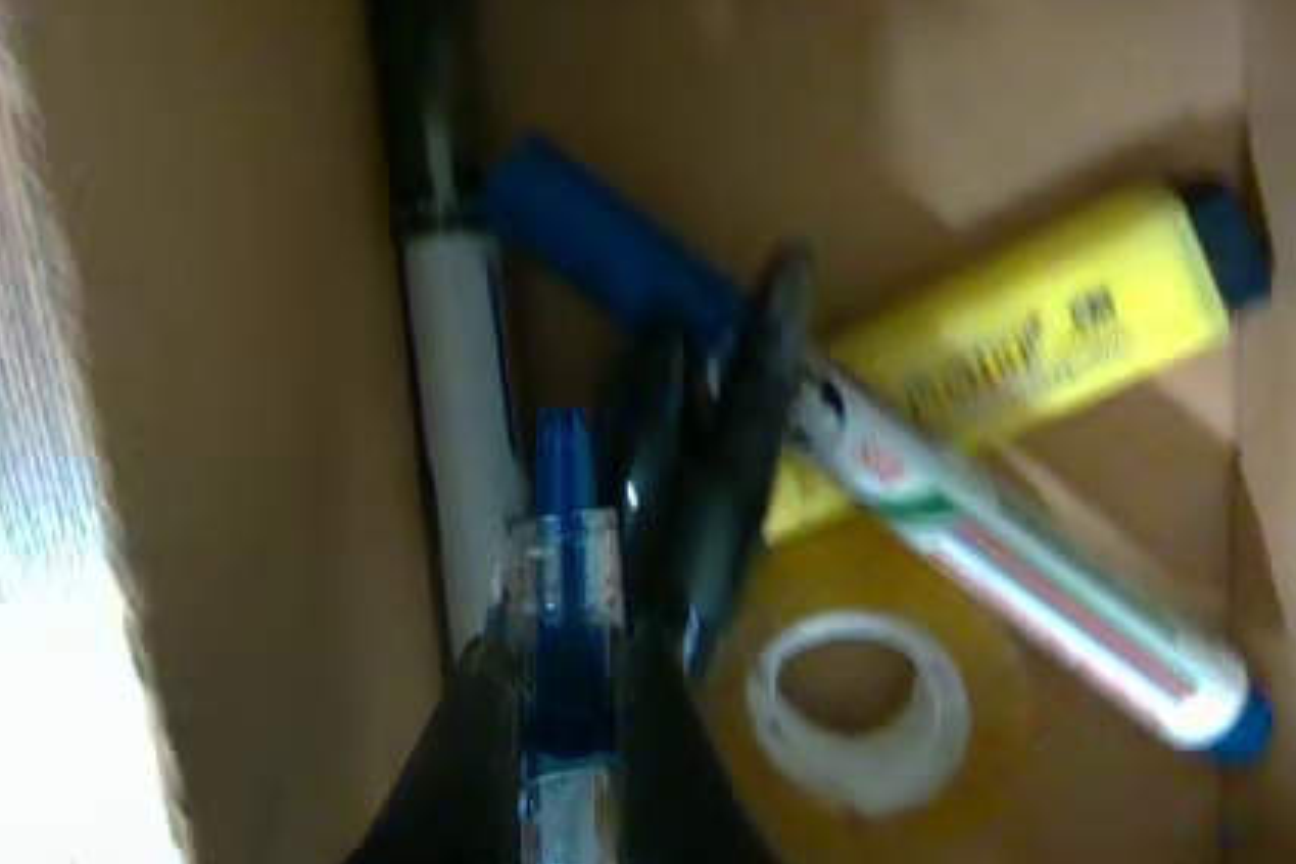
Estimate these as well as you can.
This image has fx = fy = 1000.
Operator: Which has the lower depth value, the tape roll or the yellow marker near (1107, 301)?
Robot: The yellow marker.
Operator: Quick check: width of the yellow marker near (1107, 301), in inches?
Robot: 1.0 inches.
Operator: What's the physical length of the yellow marker near (1107, 301), in inches?
Robot: 2.2 inches.
